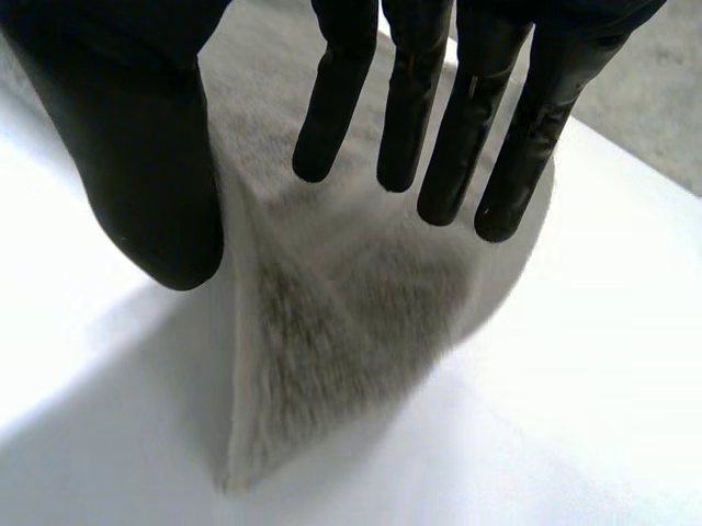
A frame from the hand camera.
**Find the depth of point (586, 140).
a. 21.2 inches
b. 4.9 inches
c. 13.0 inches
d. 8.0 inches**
a

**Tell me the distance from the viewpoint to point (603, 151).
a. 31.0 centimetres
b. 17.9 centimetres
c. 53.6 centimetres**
c

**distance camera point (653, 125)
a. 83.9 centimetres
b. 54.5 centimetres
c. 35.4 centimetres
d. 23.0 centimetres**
b

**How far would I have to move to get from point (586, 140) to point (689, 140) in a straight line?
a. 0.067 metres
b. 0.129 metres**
b

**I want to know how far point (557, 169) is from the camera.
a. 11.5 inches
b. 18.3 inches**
b

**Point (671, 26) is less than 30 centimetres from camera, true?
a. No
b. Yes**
a

